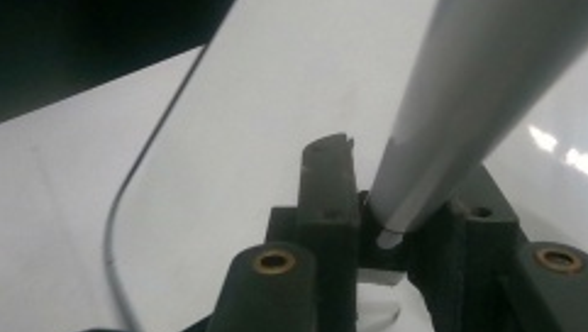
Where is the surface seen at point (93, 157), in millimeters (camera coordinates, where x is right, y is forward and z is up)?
(-128, 354, 6)

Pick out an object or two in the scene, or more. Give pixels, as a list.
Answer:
- pale grey pen-like stick [503, 40]

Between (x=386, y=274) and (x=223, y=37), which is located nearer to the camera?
(x=386, y=274)

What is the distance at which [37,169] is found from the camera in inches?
13.86

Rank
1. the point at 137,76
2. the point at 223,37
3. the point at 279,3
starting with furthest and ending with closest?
1. the point at 137,76
2. the point at 223,37
3. the point at 279,3

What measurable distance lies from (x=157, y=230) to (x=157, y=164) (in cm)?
3.1

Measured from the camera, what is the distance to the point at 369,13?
0.572 ft

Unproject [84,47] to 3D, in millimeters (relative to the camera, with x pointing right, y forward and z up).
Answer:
(-172, 449, 98)

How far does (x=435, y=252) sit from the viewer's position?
0.086m

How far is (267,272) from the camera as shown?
0.070 meters

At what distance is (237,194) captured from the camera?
192 mm

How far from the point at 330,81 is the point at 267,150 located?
33mm

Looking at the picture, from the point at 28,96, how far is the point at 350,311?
426 millimetres

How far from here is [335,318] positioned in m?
0.079

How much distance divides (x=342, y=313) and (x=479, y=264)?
0.070 feet

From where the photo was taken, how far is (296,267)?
0.231ft

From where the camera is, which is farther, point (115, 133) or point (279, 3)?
point (115, 133)

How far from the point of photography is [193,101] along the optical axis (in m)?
0.231
